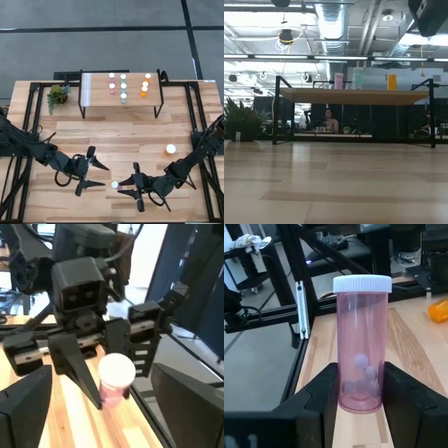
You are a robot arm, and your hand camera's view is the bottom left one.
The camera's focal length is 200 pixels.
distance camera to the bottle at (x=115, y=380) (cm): 14.5
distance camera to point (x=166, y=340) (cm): 269.9
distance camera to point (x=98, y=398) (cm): 18.0
